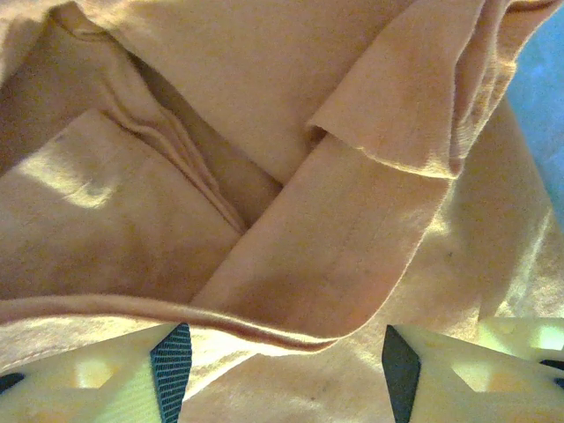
From the viewpoint of this photo, the point at (x=291, y=33) is 4.3in away.
Measured from the camera, the point at (x=396, y=368) is 3.3in away.
Of the point at (x=243, y=175) and the point at (x=379, y=145), the camera is closer to the point at (x=379, y=145).
The estimated depth of the point at (x=328, y=22) from the camera is 4.4in.
The actual distance between the point at (x=379, y=145) and the point at (x=243, y=175) is close to 1.8in.
The point at (x=263, y=184) is at a depth of 4.7in.
The point at (x=237, y=82) has a depth from the camera of 4.3in.
